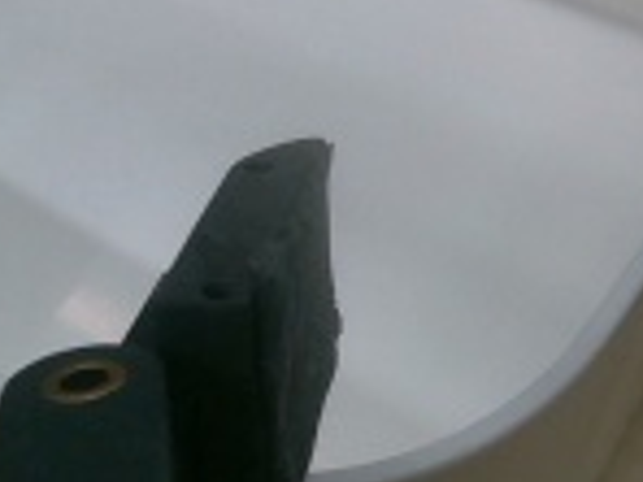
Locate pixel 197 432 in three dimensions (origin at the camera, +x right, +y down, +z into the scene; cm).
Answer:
(-0.9, 1.5, 7.6)

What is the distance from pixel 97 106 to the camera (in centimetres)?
25.5

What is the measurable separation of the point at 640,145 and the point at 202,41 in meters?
0.123

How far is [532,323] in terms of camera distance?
199 millimetres

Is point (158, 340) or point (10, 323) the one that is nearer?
point (158, 340)

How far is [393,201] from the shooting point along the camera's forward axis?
22.3 centimetres

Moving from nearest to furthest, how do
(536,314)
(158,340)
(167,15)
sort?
(158,340)
(536,314)
(167,15)

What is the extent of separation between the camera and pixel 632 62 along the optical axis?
9.39 inches

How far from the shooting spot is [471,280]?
0.682 feet

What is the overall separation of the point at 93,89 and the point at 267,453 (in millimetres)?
199

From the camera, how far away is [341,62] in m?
0.253

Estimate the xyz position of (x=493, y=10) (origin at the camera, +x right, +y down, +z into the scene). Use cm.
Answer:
(4.8, -6.5, 25.7)

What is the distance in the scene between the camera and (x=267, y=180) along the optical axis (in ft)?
0.300

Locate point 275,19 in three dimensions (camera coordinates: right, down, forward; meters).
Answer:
(-0.013, -0.063, 0.266)

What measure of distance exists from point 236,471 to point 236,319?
0.042ft

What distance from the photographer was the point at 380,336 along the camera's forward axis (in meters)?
0.203

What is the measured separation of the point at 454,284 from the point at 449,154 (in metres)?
0.038

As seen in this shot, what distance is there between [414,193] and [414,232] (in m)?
0.011

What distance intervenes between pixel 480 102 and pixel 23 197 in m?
0.115

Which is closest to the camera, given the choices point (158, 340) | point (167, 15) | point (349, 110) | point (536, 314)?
point (158, 340)

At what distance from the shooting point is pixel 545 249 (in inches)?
8.25

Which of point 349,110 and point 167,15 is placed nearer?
point 349,110
